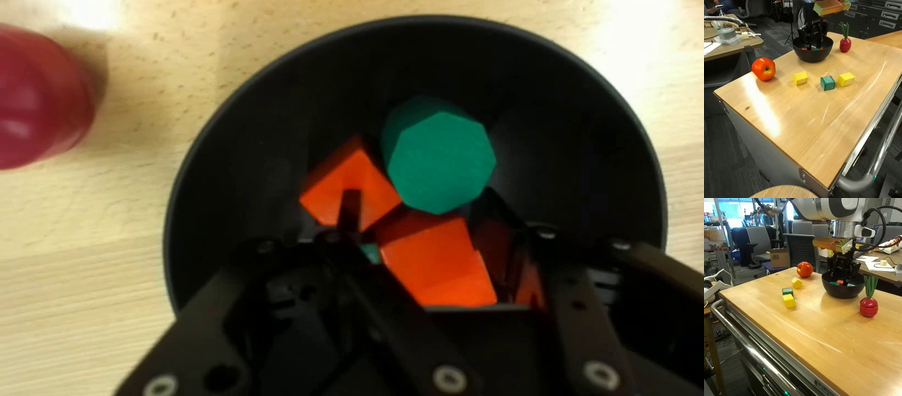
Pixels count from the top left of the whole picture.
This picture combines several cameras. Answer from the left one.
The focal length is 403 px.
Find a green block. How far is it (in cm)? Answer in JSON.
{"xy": [445, 165], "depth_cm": 14.0}
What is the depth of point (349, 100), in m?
0.157
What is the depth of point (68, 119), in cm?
14.9
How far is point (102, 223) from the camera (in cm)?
20.0
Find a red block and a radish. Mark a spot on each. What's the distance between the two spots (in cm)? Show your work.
Red block: at (440, 270), depth ≈ 15.8 cm
Radish: at (39, 104), depth ≈ 13.6 cm
Offset across the image ≈ 15.2 cm
Depth offset = 15.8 - 13.6 = 2.2 cm
Distance = sqrt(offset across the image^2 + depth offset^2) = sqrt(15.2^2 + 2.2^2) = 15.4 cm
